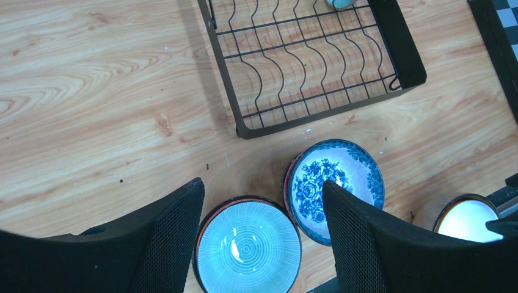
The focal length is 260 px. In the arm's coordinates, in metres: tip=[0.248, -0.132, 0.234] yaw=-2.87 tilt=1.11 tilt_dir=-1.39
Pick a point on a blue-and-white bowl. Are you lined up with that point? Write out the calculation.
Blue-and-white bowl: at (248, 246)
Where the gripper would land, going straight down: (237, 195)
Gap right in the image ≈ 0.017 m
Gap up in the image ≈ -0.057 m
Image right, in the arm's axes = (cos(yaw), sin(yaw)) = (cos(-2.87), sin(-2.87)) = (-0.963, -0.268)
Image up, in the arm's axes = (-sin(yaw), cos(yaw)) = (0.268, -0.963)
Move = gap right × image right + gap up × image up = 0.017 × (-0.963, -0.268) + (-0.057) × (0.268, -0.963) = (-0.032, 0.050) m
Target = tip + move = (0.248, -0.132) + (-0.032, 0.050) = (0.216, -0.082) m
Distance to move = √((-0.032)² + 0.050²) = 0.059 m
Lined up (within 0.02 m)? 0.059 ≥ 0.02, so no
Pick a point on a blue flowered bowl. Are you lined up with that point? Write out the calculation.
Blue flowered bowl: at (335, 160)
Where the gripper would land, going straight down: (237, 195)
Gap right in the image ≈ 0.122 m
Gap up in the image ≈ 0.048 m
Image right, in the arm's axes = (cos(yaw), sin(yaw)) = (cos(-2.87), sin(-2.87)) = (-0.963, -0.268)
Image up, in the arm's axes = (-sin(yaw), cos(yaw)) = (0.268, -0.963)
Move = gap right × image right + gap up × image up = 0.122 × (-0.963, -0.268) + 0.048 × (0.268, -0.963) = (-0.105, -0.079) m
Target = tip + move = (0.248, -0.132) + (-0.105, -0.079) = (0.143, -0.211) m
Distance to move = √((-0.105)² + (-0.079)²) = 0.131 m
Lined up (within 0.02 m)? 0.131 ≥ 0.02, so no
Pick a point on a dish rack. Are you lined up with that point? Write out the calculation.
Dish rack: at (315, 61)
Where the gripper would land, going straight down: (237, 195)
Gap right in the image ≈ 0.122 m
Gap up in the image ≈ 0.221 m
Image right, in the arm's axes = (cos(yaw), sin(yaw)) = (cos(-2.87), sin(-2.87)) = (-0.963, -0.268)
Image up, in the arm's axes = (-sin(yaw), cos(yaw)) = (0.268, -0.963)
Move = gap right × image right + gap up × image up = 0.122 × (-0.963, -0.268) + 0.221 × (0.268, -0.963) = (-0.058, -0.246) m
Target = tip + move = (0.248, -0.132) + (-0.058, -0.246) = (0.190, -0.378) m
Distance to move = √((-0.058)² + (-0.246)²) = 0.253 m
Lined up (within 0.02 m)? 0.253 ≥ 0.02, so no
